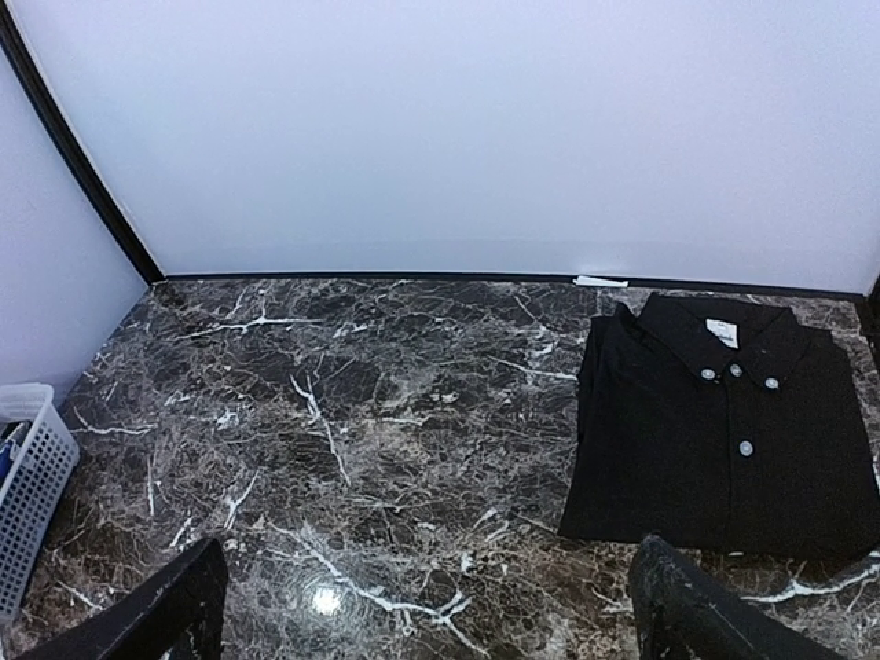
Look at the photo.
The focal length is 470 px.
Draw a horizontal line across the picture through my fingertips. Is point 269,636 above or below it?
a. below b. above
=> a
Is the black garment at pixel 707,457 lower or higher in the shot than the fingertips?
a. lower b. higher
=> b
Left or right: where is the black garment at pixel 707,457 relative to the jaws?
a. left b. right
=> b
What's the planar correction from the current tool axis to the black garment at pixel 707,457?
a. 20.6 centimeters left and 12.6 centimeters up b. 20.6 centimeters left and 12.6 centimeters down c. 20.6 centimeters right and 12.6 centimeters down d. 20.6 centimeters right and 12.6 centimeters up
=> c
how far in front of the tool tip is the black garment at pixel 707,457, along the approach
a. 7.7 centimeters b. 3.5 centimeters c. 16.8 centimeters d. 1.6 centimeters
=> c
